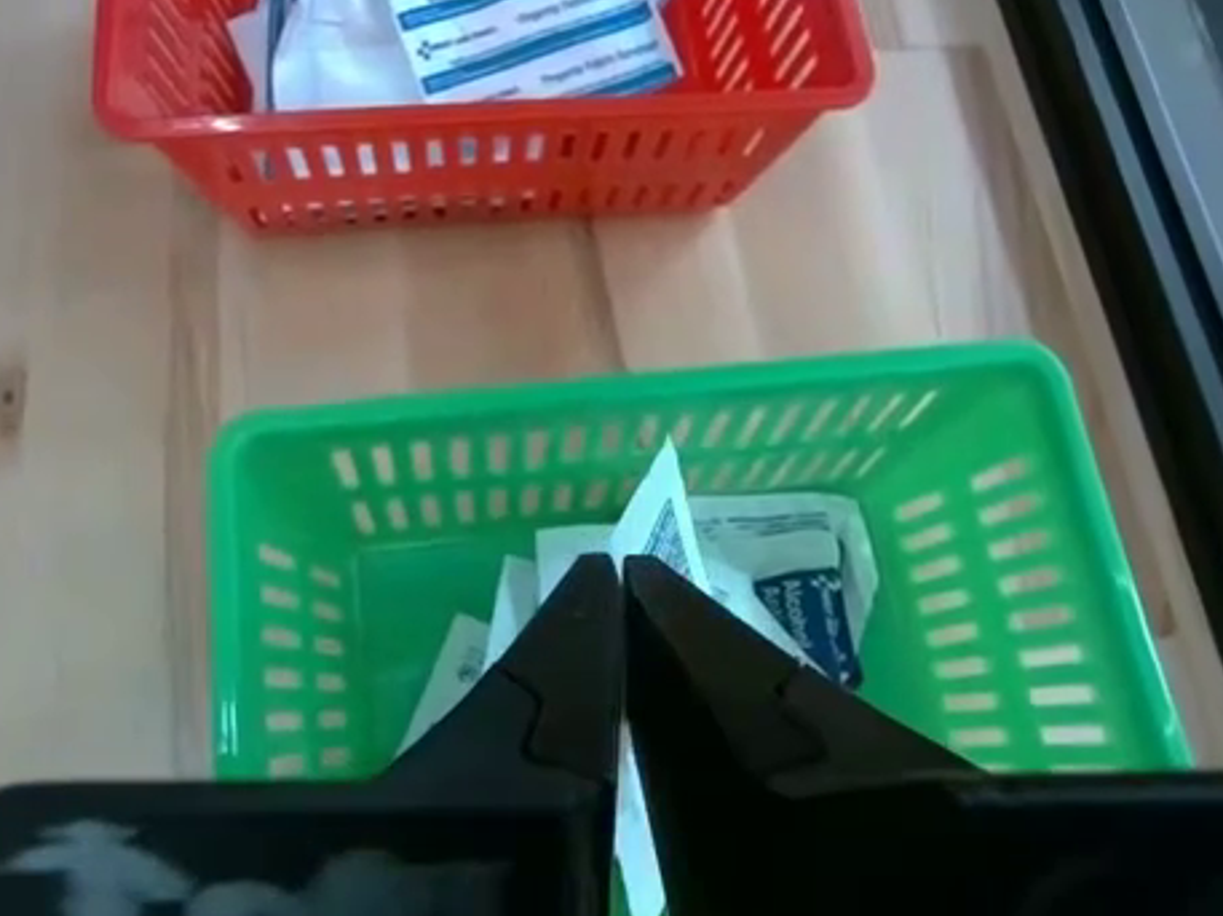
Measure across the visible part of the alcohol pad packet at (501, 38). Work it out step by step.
Actual size ≈ 6.3 cm
Edge pixels: (402, 38), (667, 38)
Size in pixels = 667 - 402 = 265 px
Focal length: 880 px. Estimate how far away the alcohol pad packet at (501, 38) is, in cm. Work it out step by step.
Depth = focal length * actual size / size in pixels = 880 * 6.3 / 265 = 20.9 cm
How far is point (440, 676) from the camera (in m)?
0.185
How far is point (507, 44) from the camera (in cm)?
20.6
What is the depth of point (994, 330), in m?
0.227
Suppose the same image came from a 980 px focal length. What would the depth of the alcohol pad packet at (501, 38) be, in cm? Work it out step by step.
Depth = focal length * actual size / size in pixels = 980 * 6.3 / 265 = 23.3 cm
